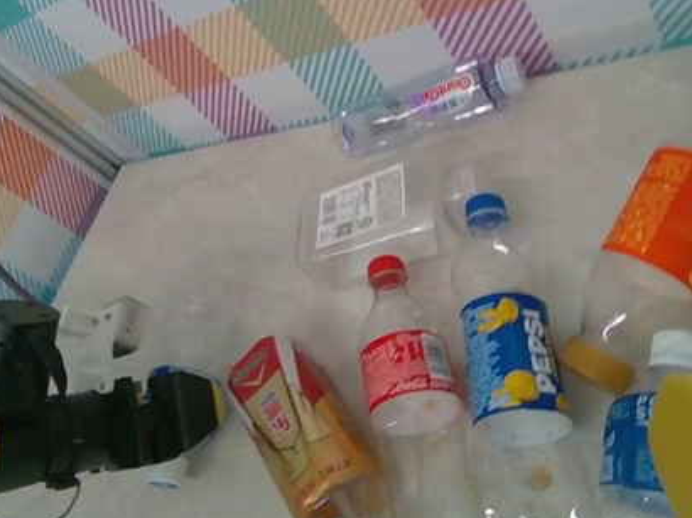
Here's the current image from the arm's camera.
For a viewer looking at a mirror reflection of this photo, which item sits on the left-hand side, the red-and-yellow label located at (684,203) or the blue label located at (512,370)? the red-and-yellow label
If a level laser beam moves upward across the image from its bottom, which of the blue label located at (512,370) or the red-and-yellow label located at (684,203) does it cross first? the blue label
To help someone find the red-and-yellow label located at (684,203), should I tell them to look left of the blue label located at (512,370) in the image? no
